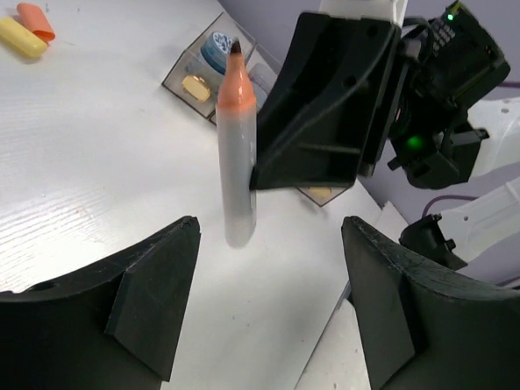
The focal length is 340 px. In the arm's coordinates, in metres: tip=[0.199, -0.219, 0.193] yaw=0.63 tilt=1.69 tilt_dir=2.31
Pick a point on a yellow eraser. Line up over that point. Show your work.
Yellow eraser: pixel (14, 34)
Spot straight below the gripper: (104, 355)
Error right in the image ≈ -0.191 m
Error up in the image ≈ 0.240 m
Image right, in the arm's axes = (cos(yaw), sin(yaw)) = (cos(0.63), sin(0.63)) = (0.808, 0.589)
Image up, in the arm's axes = (-sin(yaw), cos(yaw)) = (-0.589, 0.808)
Move = error right * image right + error up * image up = -0.191 * (0.808, 0.589) + 0.240 * (-0.589, 0.808) = (-0.296, 0.081) m
Target = tip + move = (0.199, -0.219) + (-0.296, 0.081) = (-0.097, -0.138) m
Distance to move = sqrt((-0.296)^2 + 0.081^2) = 0.307 m
Lined up to begin with (within 0.02 m)? 0.307 >= 0.02, so no
